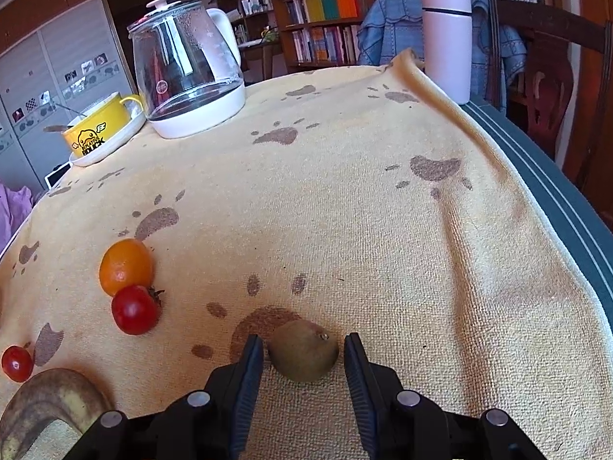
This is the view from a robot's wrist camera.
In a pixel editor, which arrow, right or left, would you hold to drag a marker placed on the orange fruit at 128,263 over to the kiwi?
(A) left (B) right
B

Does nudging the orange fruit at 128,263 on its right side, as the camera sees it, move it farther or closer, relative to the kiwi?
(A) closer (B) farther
B

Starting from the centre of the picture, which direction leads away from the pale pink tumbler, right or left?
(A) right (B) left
B

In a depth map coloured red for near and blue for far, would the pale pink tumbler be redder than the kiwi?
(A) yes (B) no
B

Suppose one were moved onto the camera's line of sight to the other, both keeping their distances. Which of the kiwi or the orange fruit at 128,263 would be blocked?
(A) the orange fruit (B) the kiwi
A

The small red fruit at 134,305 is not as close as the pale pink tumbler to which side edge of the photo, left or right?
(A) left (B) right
B

